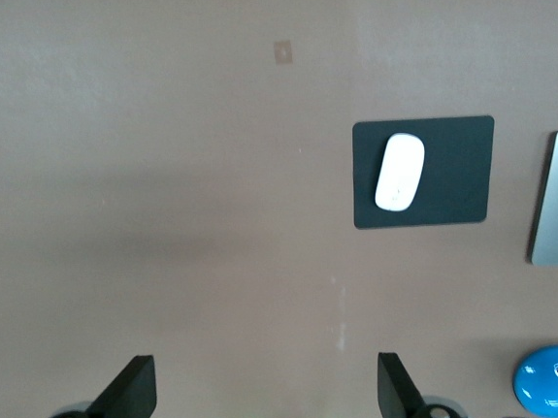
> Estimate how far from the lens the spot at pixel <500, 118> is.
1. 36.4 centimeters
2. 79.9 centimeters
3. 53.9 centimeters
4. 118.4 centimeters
3
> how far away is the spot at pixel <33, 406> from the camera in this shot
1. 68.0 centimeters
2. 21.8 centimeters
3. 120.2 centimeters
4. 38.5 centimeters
1
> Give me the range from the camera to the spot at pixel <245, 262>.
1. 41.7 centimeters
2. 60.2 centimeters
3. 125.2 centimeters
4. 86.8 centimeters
2
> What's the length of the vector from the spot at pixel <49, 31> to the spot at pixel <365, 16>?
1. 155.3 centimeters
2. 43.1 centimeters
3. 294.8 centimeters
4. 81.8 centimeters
2
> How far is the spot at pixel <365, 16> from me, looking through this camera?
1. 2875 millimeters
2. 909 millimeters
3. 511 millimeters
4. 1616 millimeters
3
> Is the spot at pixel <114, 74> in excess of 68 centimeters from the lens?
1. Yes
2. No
2
